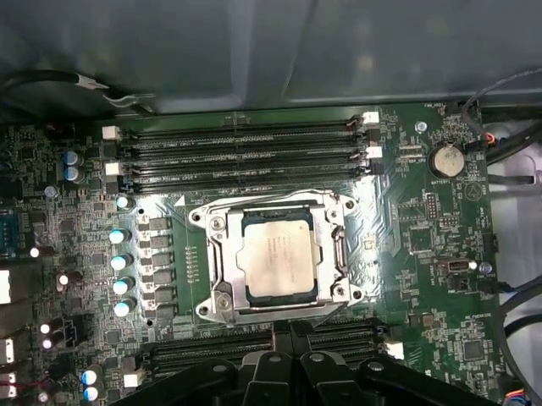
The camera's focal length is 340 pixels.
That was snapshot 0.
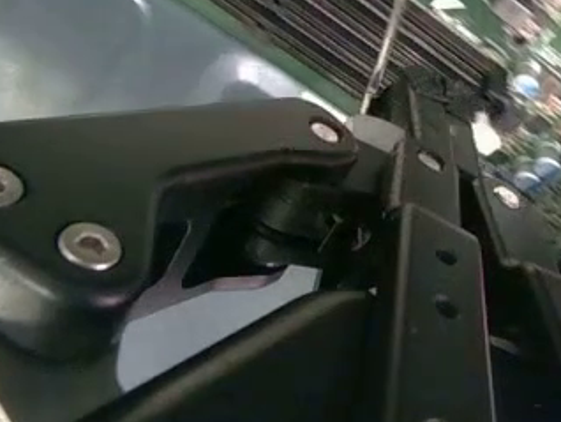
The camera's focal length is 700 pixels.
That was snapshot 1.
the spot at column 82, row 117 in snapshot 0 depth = 0.196 m.
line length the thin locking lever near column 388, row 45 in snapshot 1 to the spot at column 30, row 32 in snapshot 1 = 0.099 m.
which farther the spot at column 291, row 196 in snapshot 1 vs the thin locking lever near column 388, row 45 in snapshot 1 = The thin locking lever near column 388, row 45 in snapshot 1.
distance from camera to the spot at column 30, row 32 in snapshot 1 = 0.198 m.
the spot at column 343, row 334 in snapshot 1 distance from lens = 0.081 m.
